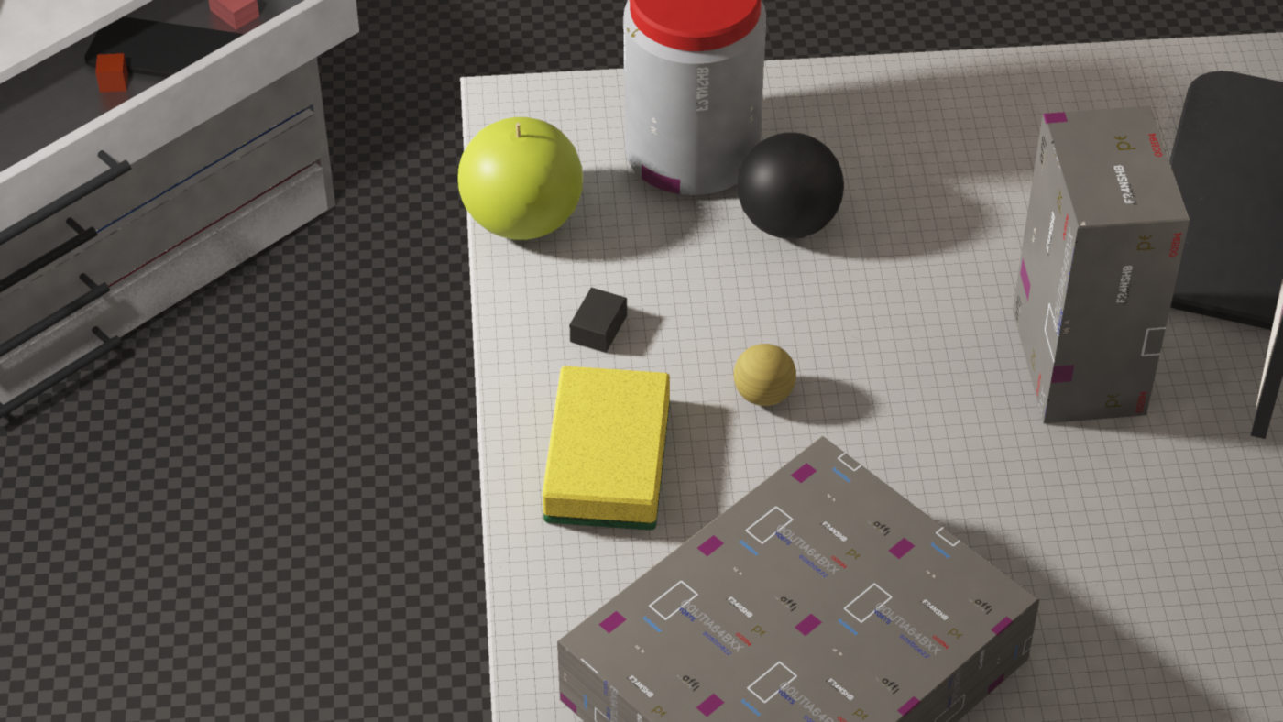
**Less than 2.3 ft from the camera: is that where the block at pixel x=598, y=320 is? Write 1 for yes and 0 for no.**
0

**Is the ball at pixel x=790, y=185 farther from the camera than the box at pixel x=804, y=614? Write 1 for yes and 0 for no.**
1

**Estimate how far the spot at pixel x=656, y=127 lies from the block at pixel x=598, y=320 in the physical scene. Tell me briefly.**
Roughly 0.4 ft.

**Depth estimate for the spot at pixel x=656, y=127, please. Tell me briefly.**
It's 5.3 ft away.

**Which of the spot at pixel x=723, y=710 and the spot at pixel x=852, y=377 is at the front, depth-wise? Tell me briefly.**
Closer: the spot at pixel x=723, y=710

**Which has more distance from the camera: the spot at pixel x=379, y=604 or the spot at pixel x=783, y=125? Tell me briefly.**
the spot at pixel x=379, y=604

